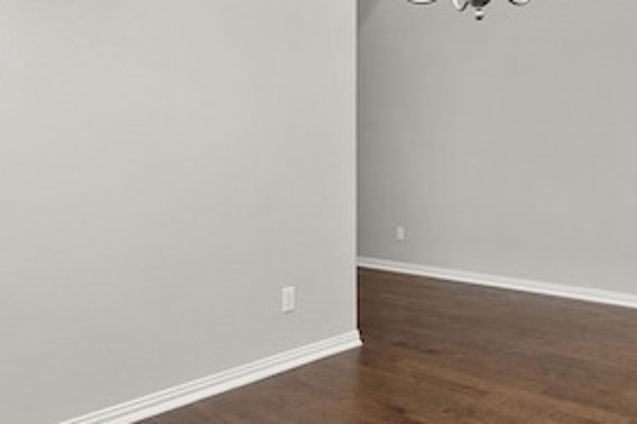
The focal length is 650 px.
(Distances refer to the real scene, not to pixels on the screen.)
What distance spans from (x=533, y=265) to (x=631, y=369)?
1844 millimetres

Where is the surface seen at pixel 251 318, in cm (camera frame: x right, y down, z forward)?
(-32, 52, 335)

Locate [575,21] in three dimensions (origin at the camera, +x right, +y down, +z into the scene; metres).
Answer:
(1.99, -1.48, 4.76)

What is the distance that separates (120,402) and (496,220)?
3.52 meters

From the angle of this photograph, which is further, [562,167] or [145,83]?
[562,167]

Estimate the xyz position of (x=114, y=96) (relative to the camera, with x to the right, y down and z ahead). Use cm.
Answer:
(-84, -49, 271)

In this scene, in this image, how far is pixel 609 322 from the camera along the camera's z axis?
14.0 feet

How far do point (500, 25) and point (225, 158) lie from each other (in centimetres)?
312

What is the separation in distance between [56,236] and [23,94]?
0.56 m

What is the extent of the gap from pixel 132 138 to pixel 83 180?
27cm

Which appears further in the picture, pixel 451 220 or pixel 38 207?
pixel 451 220

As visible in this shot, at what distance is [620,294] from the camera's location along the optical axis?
4.73 meters

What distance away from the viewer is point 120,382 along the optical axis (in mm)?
2859

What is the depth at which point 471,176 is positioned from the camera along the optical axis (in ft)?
18.1

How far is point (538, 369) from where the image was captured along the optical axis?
3428 mm

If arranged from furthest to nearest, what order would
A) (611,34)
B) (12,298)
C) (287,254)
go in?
(611,34) > (287,254) > (12,298)

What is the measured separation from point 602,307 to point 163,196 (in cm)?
335

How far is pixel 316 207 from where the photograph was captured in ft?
11.9

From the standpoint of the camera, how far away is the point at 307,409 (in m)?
2.97

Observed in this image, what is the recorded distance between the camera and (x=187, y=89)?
9.73 ft

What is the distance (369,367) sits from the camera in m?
3.51

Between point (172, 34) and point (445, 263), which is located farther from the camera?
point (445, 263)

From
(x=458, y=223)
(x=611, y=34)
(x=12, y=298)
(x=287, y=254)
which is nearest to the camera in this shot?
(x=12, y=298)
